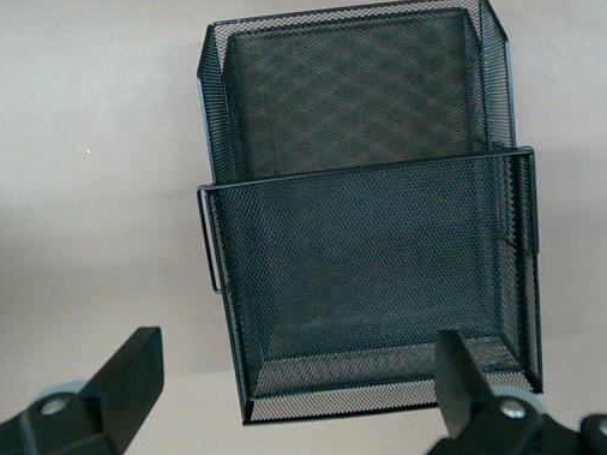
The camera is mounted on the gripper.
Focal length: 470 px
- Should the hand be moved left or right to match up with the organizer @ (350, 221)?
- Right.
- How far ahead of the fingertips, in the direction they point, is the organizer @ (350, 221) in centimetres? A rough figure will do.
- 32 centimeters.
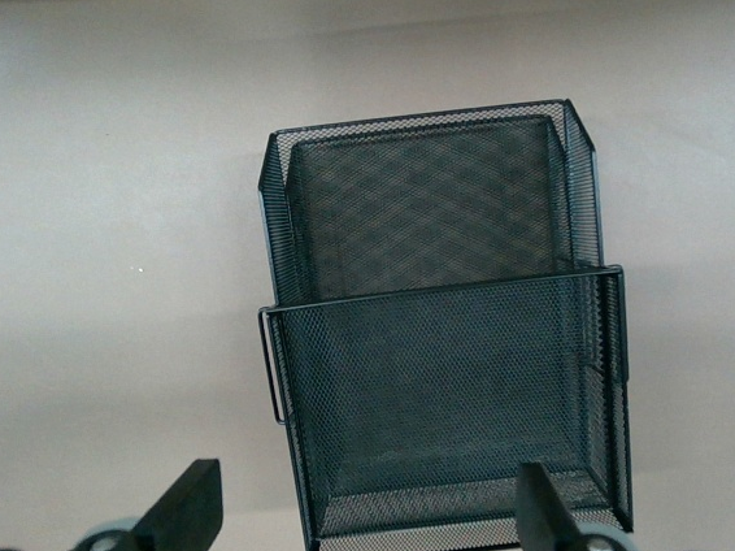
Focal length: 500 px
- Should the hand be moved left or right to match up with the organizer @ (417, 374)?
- Right.
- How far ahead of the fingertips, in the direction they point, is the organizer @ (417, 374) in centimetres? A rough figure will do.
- 32 centimeters.
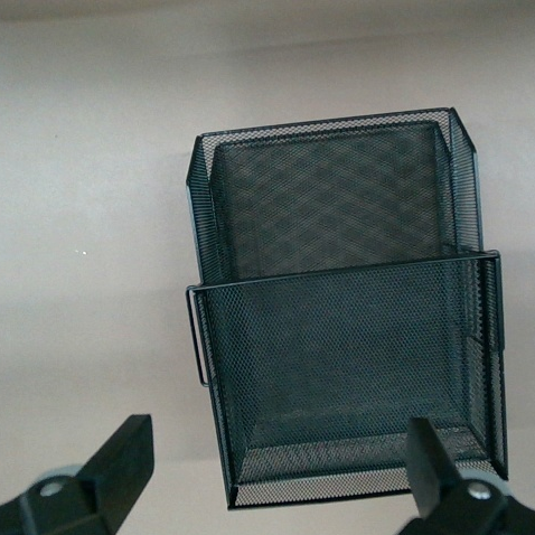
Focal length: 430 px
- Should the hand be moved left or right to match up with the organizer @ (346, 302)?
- Right.
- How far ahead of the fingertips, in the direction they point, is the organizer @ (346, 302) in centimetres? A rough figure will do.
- 32 centimeters.
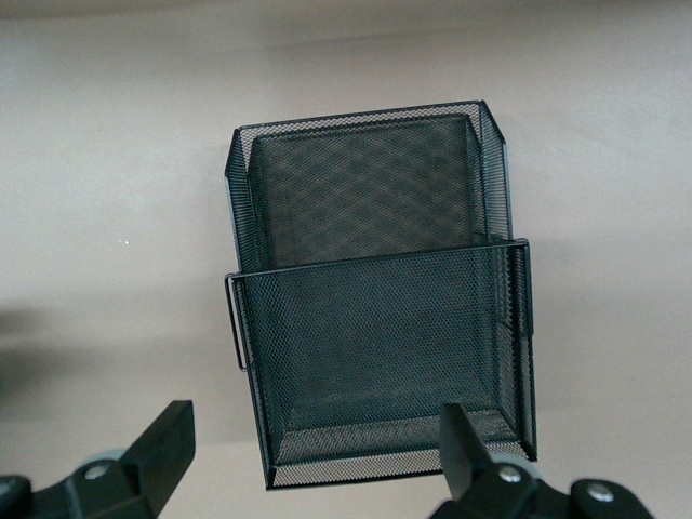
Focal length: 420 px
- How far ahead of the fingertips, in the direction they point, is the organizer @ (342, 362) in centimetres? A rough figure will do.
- 32 centimeters.
